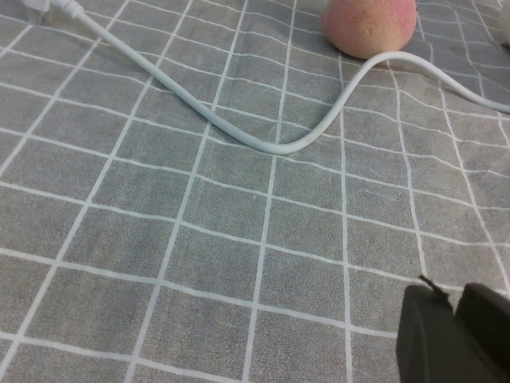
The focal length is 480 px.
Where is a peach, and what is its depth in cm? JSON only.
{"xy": [367, 25], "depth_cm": 39.6}
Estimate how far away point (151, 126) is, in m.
0.29
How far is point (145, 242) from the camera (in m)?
0.23
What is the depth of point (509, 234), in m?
0.31
